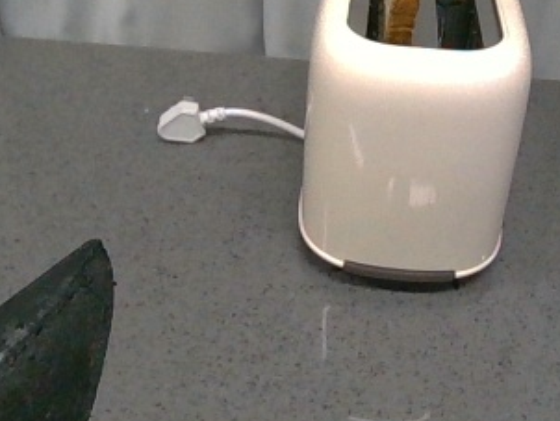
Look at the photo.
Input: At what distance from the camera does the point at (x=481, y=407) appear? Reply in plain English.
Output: The distance from the camera to the point at (x=481, y=407) comes out to 417 mm.
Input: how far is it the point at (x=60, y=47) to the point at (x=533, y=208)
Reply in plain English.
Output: As the crow flies, the point at (x=60, y=47) to the point at (x=533, y=208) is 486 mm.
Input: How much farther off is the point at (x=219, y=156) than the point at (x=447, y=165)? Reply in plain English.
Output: From the camera, the point at (x=219, y=156) is more distant than the point at (x=447, y=165) by 183 mm.
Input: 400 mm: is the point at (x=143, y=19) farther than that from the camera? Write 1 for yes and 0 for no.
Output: 1
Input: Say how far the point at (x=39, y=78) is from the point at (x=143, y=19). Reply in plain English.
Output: Between the point at (x=39, y=78) and the point at (x=143, y=19), the distance is 115 mm.
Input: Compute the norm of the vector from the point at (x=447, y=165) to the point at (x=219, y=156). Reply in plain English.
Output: Going straight from the point at (x=447, y=165) to the point at (x=219, y=156) covers 233 mm.
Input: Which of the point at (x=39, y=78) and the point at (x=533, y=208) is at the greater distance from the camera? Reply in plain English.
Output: Comparing how far the point at (x=39, y=78) and the point at (x=533, y=208) are from the camera, the farther is the point at (x=39, y=78).
